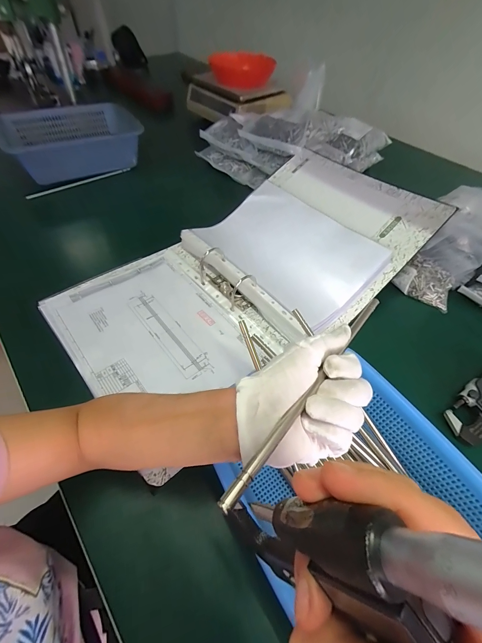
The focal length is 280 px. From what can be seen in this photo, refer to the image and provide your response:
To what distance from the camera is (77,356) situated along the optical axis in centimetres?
37.2

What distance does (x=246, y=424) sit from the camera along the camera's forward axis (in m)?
0.180

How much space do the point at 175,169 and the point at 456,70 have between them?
1.436 metres

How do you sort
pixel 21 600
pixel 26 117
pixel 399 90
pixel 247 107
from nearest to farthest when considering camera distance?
pixel 21 600, pixel 26 117, pixel 247 107, pixel 399 90

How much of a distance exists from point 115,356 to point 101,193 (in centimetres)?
48.4

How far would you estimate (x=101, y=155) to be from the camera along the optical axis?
0.631 meters

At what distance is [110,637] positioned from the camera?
1.001 feet

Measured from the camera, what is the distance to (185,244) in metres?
0.525

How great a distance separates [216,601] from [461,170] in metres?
1.131

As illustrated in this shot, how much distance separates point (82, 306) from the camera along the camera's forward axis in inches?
16.59

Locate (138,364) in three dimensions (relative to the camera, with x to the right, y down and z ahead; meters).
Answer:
(-0.140, 0.059, 0.377)

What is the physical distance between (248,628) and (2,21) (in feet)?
3.753

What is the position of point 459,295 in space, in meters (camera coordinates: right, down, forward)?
(0.396, -0.047, 0.501)

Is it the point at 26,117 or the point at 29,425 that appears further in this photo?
the point at 26,117

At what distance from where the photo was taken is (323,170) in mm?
578

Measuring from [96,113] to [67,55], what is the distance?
1.288 feet

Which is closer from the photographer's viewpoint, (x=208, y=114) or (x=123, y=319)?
(x=123, y=319)

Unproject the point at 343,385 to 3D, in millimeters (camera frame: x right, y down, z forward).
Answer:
(74, 46, 200)

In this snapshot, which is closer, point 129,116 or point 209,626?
point 209,626

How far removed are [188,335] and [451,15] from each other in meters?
1.663

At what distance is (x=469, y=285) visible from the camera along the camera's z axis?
0.489m

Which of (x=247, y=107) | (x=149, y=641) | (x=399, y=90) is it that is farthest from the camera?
(x=399, y=90)

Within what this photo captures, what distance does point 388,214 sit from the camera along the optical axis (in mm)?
500
